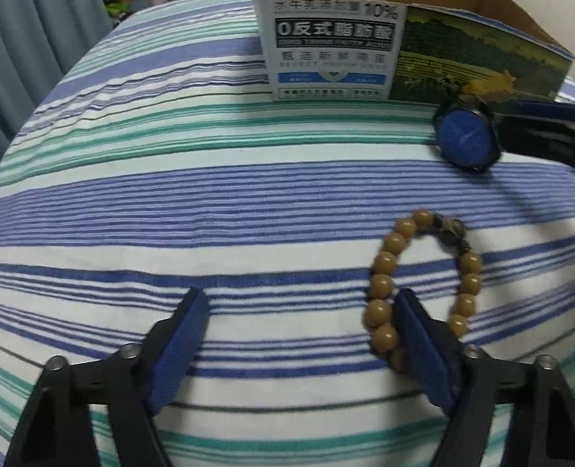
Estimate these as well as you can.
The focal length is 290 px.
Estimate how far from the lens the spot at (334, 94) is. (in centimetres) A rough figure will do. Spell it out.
nineteen centimetres
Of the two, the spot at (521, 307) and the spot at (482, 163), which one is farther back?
the spot at (482, 163)
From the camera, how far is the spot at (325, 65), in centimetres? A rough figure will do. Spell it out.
sixteen centimetres
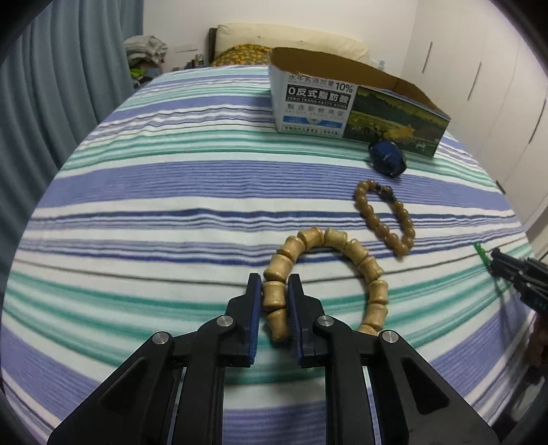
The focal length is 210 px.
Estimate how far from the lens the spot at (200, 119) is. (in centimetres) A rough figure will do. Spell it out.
twenty-five centimetres
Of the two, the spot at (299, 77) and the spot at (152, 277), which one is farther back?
the spot at (299, 77)
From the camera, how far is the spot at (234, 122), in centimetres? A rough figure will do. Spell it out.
twenty-five centimetres
